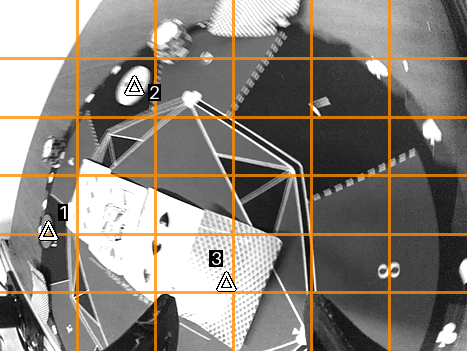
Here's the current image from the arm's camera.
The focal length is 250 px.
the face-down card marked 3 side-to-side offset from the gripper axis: Left: 9 millimeters.
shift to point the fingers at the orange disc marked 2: Left: 114 millimeters; up: 78 millimeters.
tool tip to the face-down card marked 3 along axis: 51 millimeters.
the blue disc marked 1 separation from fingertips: 318 millimeters.
